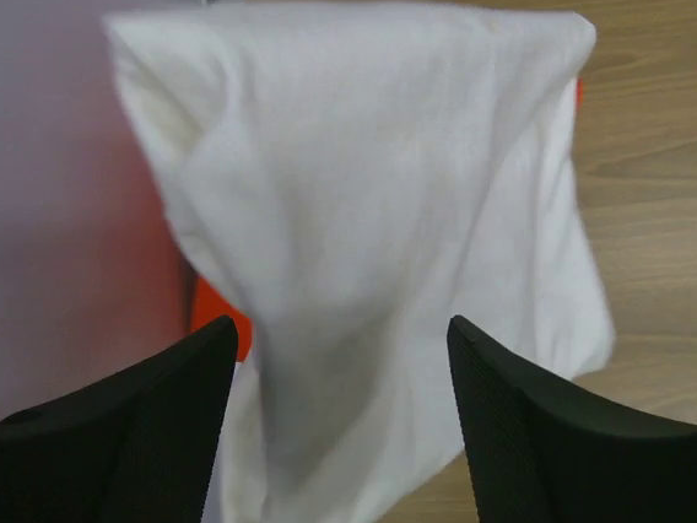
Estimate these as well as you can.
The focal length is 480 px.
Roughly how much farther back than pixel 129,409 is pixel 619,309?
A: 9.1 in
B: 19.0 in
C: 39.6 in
A: 9.1 in
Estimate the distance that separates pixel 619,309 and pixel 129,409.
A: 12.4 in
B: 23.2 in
A: 12.4 in
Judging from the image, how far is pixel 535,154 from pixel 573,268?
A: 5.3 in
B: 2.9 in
B: 2.9 in
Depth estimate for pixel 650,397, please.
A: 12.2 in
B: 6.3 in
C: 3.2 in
A: 12.2 in
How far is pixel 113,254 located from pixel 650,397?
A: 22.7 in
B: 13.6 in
B: 13.6 in
